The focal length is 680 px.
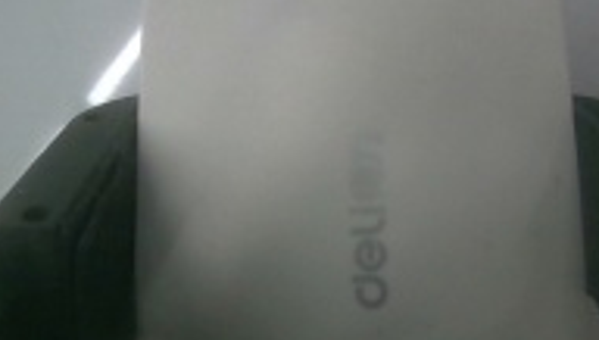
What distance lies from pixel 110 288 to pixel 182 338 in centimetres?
1.3

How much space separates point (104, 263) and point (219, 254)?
16mm

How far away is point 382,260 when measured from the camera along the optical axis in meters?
0.088

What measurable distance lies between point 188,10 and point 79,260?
0.126 feet

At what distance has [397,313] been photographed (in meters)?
0.087

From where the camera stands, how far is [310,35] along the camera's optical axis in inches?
3.59

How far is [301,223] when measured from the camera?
0.088 m

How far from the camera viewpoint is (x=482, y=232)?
0.089 meters

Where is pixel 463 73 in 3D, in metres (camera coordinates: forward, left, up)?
(0.092, -0.022, 0.013)

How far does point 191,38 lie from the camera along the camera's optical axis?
0.091 meters

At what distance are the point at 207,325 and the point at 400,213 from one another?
0.028 m

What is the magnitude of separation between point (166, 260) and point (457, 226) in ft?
0.123

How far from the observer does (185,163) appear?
89 mm

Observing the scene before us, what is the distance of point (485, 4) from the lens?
0.093 metres

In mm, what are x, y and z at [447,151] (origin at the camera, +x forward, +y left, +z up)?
(90, -20, 3)

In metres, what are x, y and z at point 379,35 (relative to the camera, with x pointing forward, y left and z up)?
(0.092, -0.011, 0.018)

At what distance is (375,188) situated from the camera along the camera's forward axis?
0.292 ft
